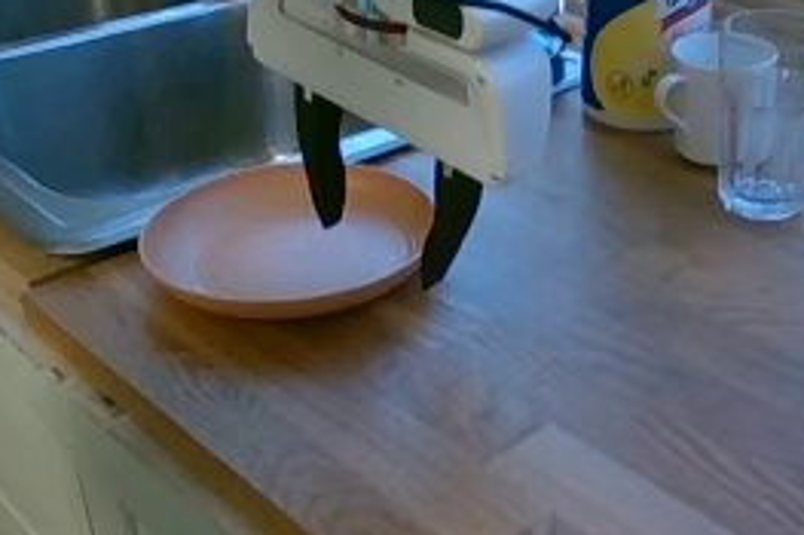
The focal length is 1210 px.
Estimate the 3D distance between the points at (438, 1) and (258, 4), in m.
0.156
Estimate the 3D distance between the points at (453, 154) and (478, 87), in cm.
4.8
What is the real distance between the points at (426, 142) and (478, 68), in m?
0.070
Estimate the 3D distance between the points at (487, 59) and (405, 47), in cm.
6.3
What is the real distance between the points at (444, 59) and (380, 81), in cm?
5.8
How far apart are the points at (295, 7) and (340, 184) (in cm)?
11.7
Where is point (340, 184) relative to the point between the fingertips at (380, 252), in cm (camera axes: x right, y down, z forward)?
-2.5, -4.1, 0.3
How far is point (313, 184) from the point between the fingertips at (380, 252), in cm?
5.7
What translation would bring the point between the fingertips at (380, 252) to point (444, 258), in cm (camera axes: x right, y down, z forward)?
4.3, 0.5, -3.8
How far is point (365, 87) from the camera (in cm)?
65.5
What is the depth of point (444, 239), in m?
0.684
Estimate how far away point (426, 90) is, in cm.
62.8
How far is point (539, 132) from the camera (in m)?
0.624
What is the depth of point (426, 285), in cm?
70.7
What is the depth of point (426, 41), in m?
0.598
